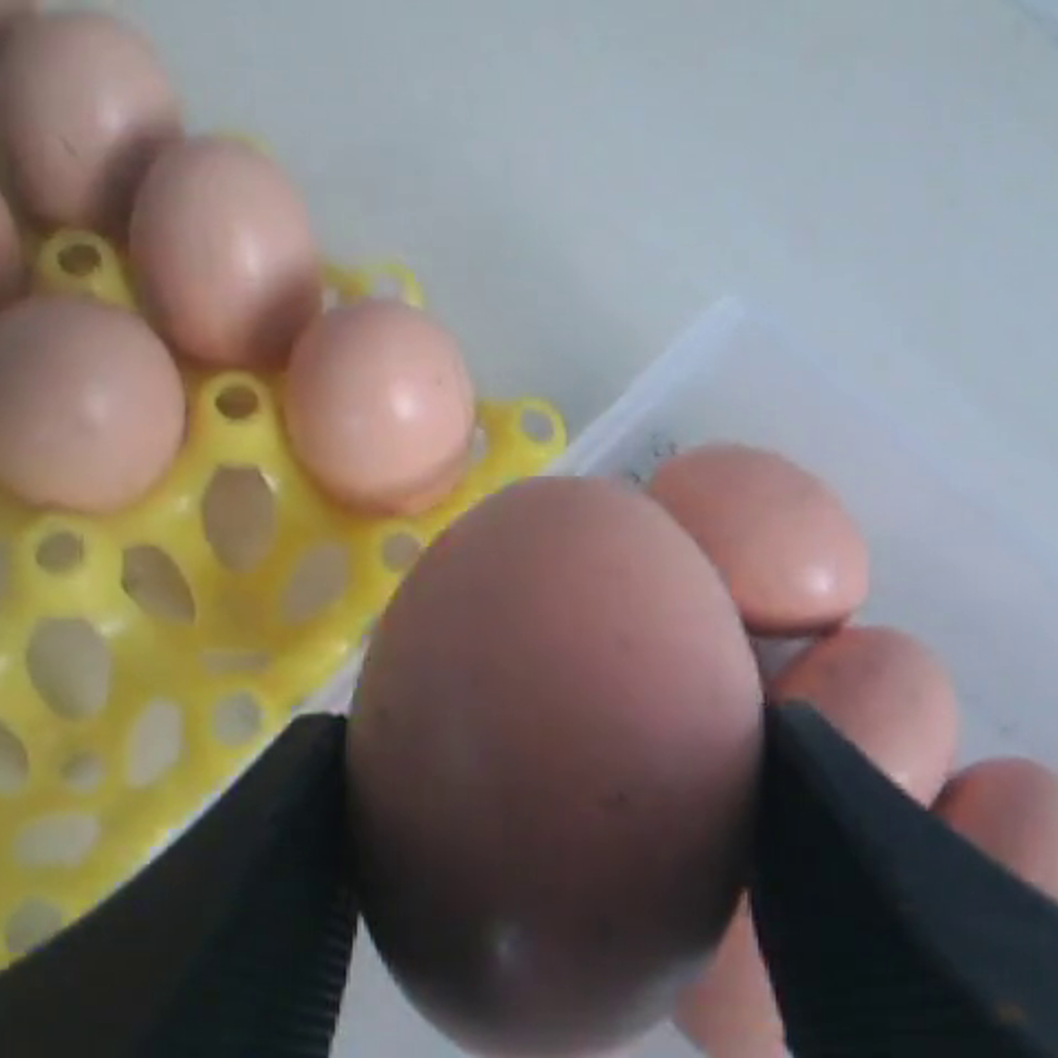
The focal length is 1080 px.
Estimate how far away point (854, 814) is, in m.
0.090
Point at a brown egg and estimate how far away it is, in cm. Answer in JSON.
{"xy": [76, 395], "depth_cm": 21.6}
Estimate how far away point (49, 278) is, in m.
0.242
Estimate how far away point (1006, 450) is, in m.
0.338
